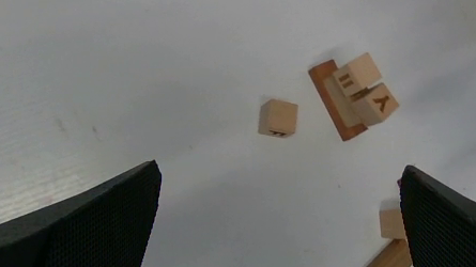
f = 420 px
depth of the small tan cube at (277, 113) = 41.5 centimetres
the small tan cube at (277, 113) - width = 3.6 centimetres
